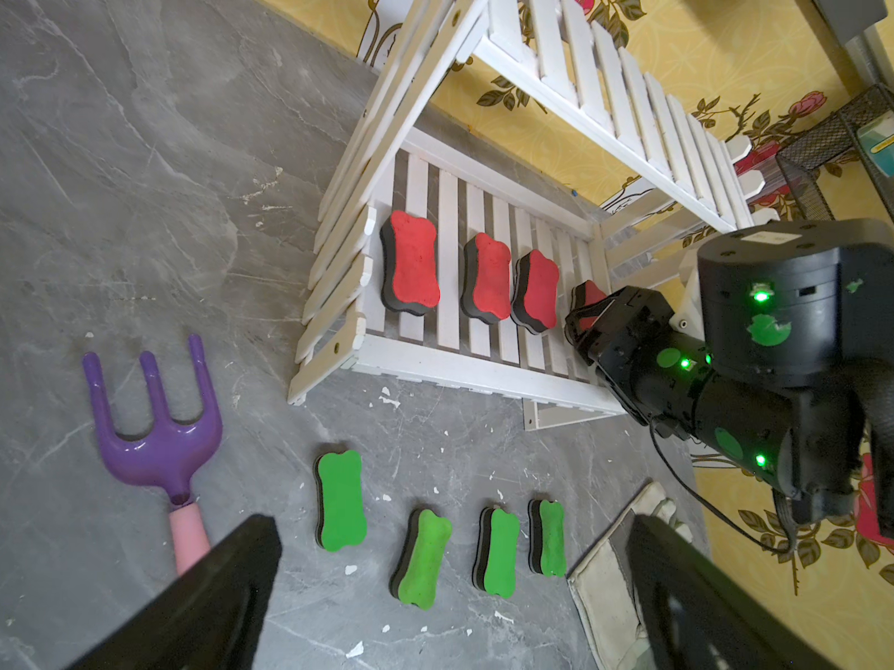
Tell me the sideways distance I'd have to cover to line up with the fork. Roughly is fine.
21 centimeters to the left
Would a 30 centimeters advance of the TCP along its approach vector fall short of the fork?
no
